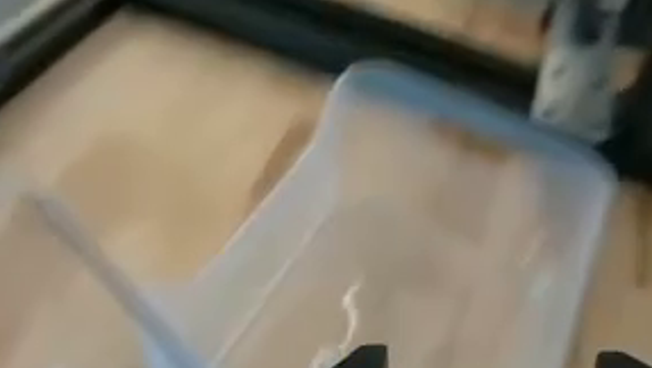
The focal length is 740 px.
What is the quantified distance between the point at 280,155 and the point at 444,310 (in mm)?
134

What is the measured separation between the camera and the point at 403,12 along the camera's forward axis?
567 mm

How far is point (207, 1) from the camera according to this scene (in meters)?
0.510

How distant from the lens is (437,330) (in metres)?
0.351

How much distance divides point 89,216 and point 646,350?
0.288 m

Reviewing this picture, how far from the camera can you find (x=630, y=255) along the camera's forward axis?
410 mm

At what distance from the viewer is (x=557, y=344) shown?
355 millimetres

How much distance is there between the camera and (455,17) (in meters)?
0.578

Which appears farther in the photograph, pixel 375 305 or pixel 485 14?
pixel 485 14

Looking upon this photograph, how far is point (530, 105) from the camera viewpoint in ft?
1.595

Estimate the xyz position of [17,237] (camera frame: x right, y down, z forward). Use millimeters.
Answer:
(-141, 26, 360)

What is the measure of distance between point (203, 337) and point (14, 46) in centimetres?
21.2

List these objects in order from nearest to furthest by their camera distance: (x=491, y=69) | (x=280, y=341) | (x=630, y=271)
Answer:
1. (x=280, y=341)
2. (x=630, y=271)
3. (x=491, y=69)

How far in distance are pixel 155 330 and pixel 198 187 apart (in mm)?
94

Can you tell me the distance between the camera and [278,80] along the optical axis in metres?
0.483

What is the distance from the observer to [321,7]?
0.534 meters

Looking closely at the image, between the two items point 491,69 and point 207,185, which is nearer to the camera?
point 207,185

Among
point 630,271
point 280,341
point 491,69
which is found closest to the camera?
point 280,341

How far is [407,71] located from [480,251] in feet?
0.512

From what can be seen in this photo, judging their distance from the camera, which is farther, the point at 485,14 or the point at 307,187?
the point at 485,14

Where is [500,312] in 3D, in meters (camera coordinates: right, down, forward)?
(0.090, 0.066, 0.365)

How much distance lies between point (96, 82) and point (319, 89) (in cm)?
13.1

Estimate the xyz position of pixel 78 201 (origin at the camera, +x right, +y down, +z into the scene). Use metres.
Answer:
(-0.120, 0.009, 0.383)
